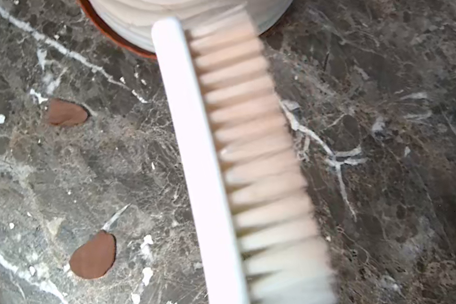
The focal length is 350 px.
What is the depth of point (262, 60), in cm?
9.8
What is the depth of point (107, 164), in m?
0.30
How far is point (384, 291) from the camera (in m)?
0.27
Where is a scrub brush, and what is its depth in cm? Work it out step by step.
Position in the image: (262, 246)
Edges: (198, 242), (317, 225)
Span in the image = sqrt((317 - 198)^2 + (242 - 225)^2) = 120 px
Actual span: about 3.0 cm
Depth = focal length * actual span / span in the image = 350 * 3.0 / 120 = 8.8 cm
